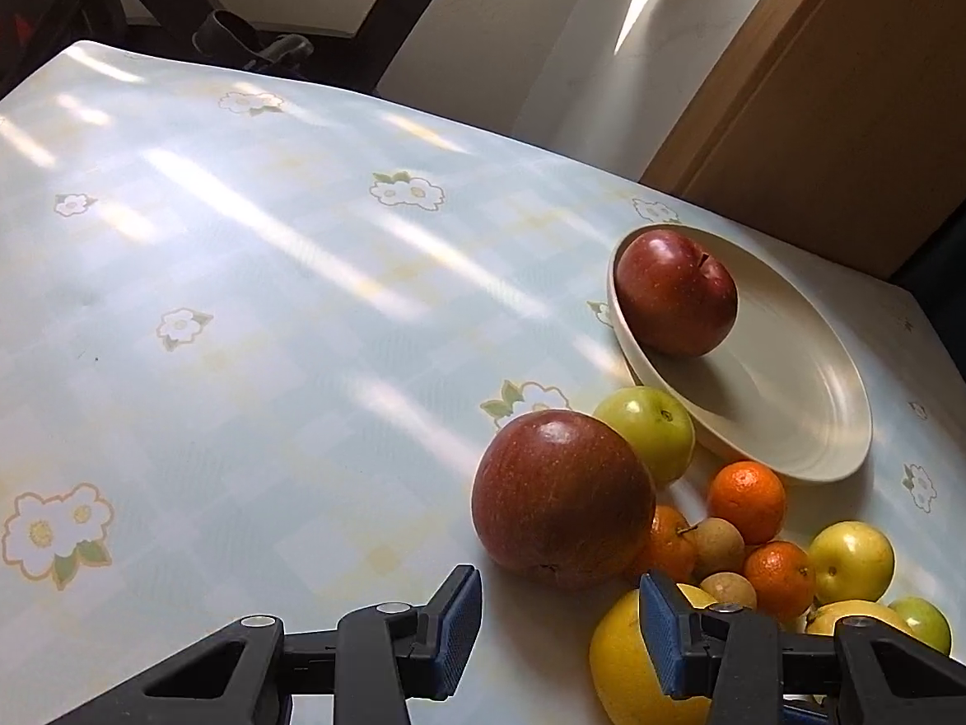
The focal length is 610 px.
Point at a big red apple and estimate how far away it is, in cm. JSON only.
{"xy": [560, 499], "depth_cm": 18.6}
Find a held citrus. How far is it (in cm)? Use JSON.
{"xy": [626, 668], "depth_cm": 18.6}
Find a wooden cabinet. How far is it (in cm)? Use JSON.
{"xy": [898, 42], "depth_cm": 37.8}
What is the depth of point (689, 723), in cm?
17.7
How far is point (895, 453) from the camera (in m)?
0.396
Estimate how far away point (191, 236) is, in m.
0.243
